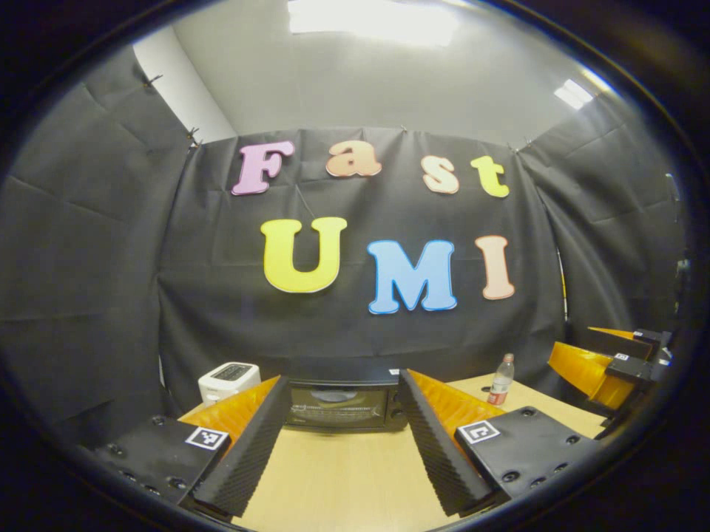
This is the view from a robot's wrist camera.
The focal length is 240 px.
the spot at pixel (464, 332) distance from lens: 887 millimeters
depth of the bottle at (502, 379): 525 millimeters
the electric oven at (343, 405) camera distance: 517 millimeters
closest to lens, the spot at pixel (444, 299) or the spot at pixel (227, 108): the spot at pixel (444, 299)
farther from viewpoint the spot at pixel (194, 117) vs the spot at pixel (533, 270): the spot at pixel (194, 117)
